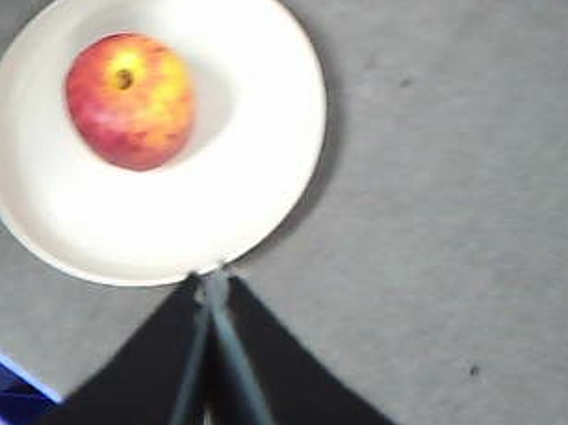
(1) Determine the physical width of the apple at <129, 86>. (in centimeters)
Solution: ~7.6 centimeters
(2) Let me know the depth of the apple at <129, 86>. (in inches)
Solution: ~17.4 inches
